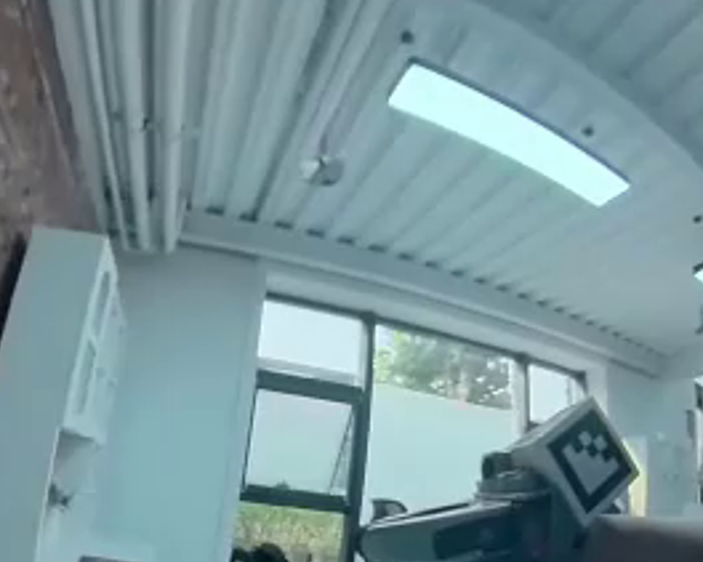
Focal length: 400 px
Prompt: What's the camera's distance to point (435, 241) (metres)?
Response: 3.13 m

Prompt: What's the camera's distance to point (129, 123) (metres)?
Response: 1.51 m

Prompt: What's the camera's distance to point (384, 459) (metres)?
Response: 3.05 m

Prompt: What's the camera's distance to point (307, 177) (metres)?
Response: 1.90 m

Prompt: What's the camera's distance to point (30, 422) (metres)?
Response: 0.84 m

